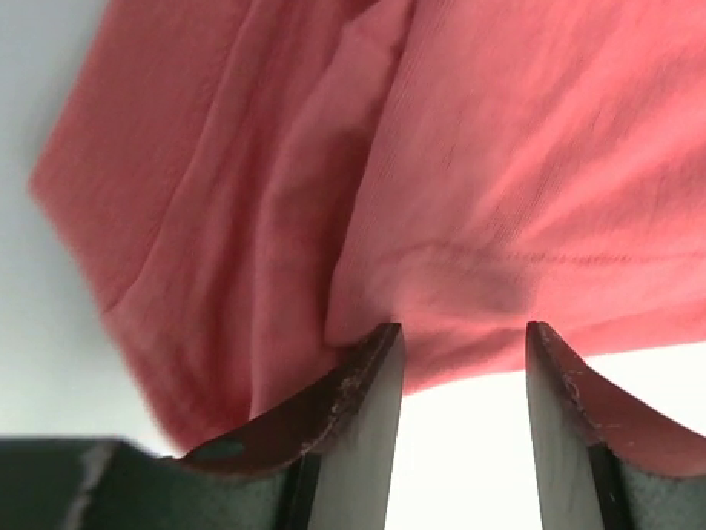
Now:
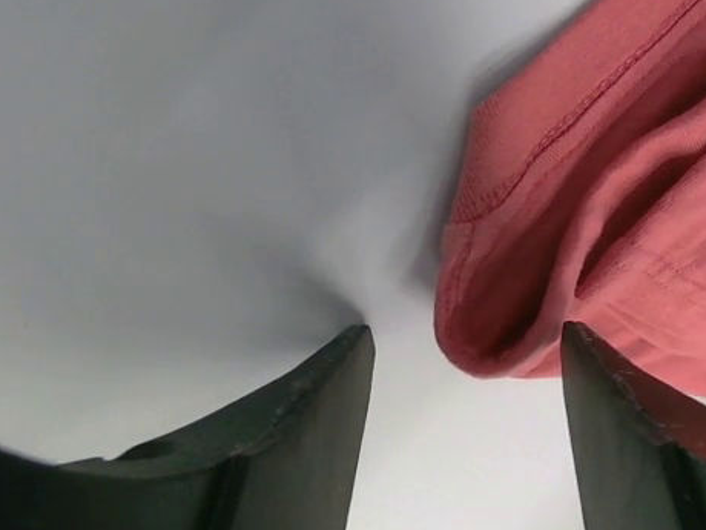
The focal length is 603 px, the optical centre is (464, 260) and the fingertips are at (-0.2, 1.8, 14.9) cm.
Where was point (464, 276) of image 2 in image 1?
[155, 361]
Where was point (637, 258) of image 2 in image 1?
[397, 261]
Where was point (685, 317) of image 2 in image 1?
[540, 293]
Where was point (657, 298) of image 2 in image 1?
[477, 287]
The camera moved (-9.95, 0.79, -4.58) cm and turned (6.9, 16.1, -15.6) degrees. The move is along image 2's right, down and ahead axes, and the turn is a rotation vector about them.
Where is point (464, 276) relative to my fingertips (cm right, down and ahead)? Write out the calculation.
Match in image 1: (155, 361)
Lens distortion: small
With the camera's turn undone = (155, 361) rotated by (-6.9, -16.1, 15.6) degrees = (-145, 332)
Shift in x = -145 - 464 = -609 px
Pixels from centre = -145 - 464 = -609 px
Depth = (focal length * move right - pixels from centre * move ahead) / shift = (603 * (-9.95) - (-609) * (-4.58)) / (-609) = (-5999.85 - 2789.22) / (-609) = -8789.07 / (-609) = 14.4 cm
Right of the camera = (x - centre x) * depth / focal length = (464 - 464) * 14.4 / 603 = 0.0 cm
Down from the camera = (y - centre y) * depth / focal length = (276 - 260) * 14.4 / 603 = 0.4 cm
Offset = (right, down, depth) - fingertips = (0.0, 0.4, 14.4) - (-0.2, 1.8, 14.9) = (0.2, -1.4, -0.5) cm
Between the fingers? maybe
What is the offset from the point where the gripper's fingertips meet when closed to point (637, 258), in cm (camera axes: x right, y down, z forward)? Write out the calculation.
Match in image 1: (397, 261)
Lens distortion: small
With the camera's turn undone = (397, 261) rotated by (-6.9, -16.1, 15.6) degrees = (208, 292)
Shift in x = 208 - 637 = -429 px
Pixels from centre = 208 - 464 = -256 px
Depth = (focal length * move right - pixels from centre * move ahead) / shift = (603 * (-9.95) - (-256) * (-4.58)) / (-429) = (-5999.85 - 1172.48) / (-429) = -7172.33 / (-429) = 16.7 cm
Right of the camera = (x - centre x) * depth / focal length = (637 - 464) * 16.7 / 603 = 4.8 cm
Down from the camera = (y - centre y) * depth / focal length = (258 - 260) * 16.7 / 603 = -0.1 cm
Offset = (right, down, depth) - fingertips = (4.8, -0.1, 16.7) - (-0.2, 1.8, 14.9) = (5.0, -1.9, 1.8) cm
Between the fingers? no
